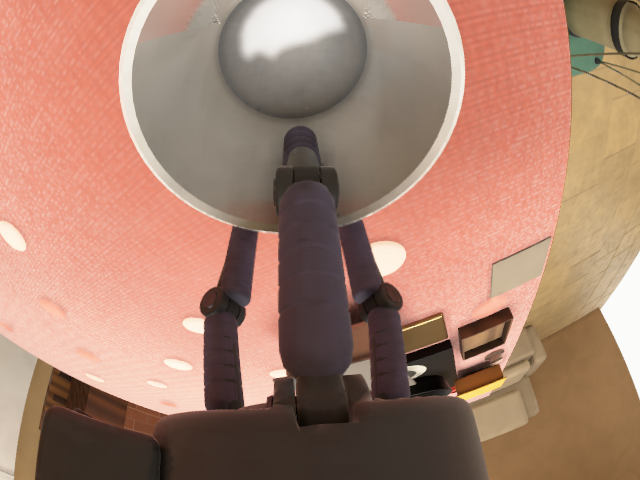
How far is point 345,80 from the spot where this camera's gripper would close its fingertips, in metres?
0.078

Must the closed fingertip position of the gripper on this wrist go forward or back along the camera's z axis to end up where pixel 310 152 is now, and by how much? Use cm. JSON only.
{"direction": "back", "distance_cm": 3.9}

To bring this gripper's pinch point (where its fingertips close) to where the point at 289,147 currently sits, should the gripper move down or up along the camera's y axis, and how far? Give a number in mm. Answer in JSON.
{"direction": "up", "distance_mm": 21}

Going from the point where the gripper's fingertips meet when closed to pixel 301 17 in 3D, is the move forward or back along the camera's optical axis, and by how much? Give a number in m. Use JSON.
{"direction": "back", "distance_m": 0.019}

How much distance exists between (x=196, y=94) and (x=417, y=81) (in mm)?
84

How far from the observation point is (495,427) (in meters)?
2.506

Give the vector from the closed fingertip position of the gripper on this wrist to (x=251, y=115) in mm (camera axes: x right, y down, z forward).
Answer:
(-27, -54, 8)

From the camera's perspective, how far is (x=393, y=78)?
0.098 meters

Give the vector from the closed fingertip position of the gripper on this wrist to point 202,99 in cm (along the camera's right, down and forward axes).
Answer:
(-4.0, -4.6, -2.8)

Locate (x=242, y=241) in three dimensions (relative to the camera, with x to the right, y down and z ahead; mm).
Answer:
(-36, 1, 128)

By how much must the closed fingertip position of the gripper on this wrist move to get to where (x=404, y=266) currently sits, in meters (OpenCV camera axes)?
(0.091, 0.038, 0.136)

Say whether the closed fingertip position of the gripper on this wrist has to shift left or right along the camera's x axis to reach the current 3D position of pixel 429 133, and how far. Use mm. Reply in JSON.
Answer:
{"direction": "right", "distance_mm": 41}

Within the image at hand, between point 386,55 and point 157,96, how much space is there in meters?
0.090

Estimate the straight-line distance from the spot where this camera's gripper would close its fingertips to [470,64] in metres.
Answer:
0.139

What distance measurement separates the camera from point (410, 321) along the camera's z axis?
0.352m

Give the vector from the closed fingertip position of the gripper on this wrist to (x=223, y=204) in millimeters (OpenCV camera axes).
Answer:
(-21, 1, -44)

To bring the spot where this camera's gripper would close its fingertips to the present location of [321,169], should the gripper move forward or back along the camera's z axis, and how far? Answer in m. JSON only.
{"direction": "back", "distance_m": 0.059}

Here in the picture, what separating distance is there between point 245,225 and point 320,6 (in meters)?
0.115

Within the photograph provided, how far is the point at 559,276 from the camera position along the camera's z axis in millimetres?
1907

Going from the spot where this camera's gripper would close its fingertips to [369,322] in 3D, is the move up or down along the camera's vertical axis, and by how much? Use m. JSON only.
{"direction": "down", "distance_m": 0.046}
